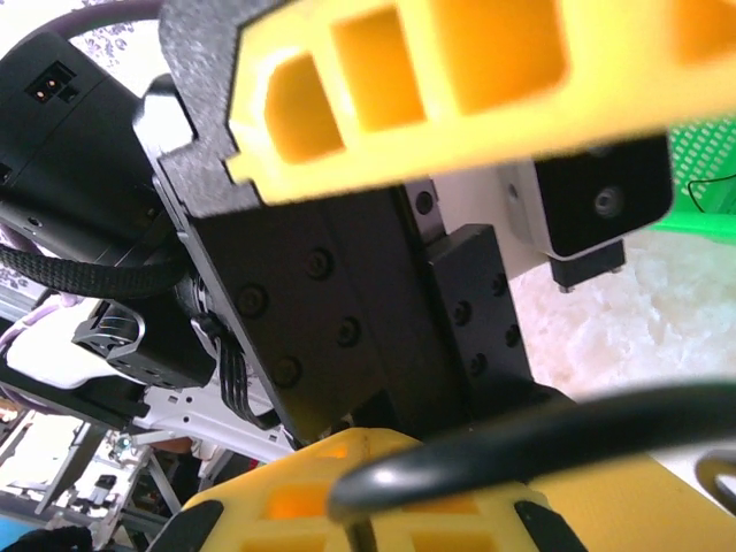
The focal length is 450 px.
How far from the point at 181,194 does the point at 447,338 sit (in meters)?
0.07

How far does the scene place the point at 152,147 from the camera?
7.0 centimetres

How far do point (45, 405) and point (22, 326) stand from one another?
0.09 metres

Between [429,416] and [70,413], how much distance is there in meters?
0.39

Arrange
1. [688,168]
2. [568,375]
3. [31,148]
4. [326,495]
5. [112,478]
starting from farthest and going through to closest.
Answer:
1. [112,478]
2. [568,375]
3. [688,168]
4. [31,148]
5. [326,495]

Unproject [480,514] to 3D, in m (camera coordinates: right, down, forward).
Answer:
(0.015, 0.032, 0.061)

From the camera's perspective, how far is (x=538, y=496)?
65mm

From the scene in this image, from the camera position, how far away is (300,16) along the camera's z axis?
43mm

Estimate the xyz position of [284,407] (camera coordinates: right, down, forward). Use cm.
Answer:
(-1.6, 2.5, 8.8)

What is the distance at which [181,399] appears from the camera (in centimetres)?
42.5

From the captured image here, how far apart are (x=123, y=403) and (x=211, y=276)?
0.39m

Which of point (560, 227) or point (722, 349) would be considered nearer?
point (560, 227)

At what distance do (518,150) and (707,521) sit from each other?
88 mm

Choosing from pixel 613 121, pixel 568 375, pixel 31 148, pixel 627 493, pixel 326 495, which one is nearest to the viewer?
pixel 613 121

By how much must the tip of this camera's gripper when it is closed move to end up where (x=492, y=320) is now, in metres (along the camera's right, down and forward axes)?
(0.031, -0.025, 0.020)

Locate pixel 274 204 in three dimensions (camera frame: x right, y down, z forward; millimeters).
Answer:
(-17, -14, 82)

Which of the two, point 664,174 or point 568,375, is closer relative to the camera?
point 664,174

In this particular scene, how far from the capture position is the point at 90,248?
13.5 cm

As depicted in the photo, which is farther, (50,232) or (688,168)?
(688,168)

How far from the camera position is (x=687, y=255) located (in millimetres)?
408

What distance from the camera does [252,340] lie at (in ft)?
0.27

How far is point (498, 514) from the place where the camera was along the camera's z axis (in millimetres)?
61

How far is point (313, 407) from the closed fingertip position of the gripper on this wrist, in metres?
0.01

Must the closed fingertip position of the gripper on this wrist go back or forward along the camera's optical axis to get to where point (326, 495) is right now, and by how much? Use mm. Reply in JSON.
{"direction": "back", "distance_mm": 22}

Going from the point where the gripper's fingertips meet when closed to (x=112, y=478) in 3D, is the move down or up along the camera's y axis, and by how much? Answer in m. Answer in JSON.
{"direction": "down", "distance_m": 1.330}

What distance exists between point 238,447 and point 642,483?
0.41m

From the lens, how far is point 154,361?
0.613 feet
